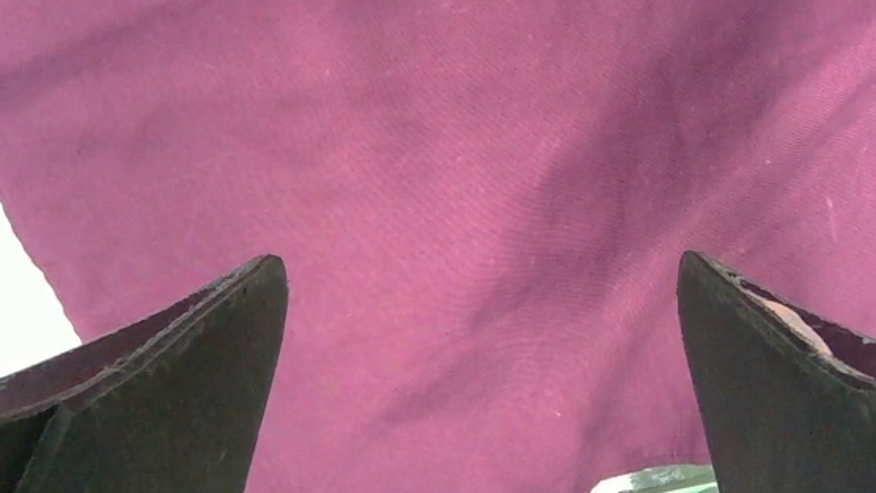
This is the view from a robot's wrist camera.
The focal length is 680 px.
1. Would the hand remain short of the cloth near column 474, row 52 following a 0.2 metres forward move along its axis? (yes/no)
No
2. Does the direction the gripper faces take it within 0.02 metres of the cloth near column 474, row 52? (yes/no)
No
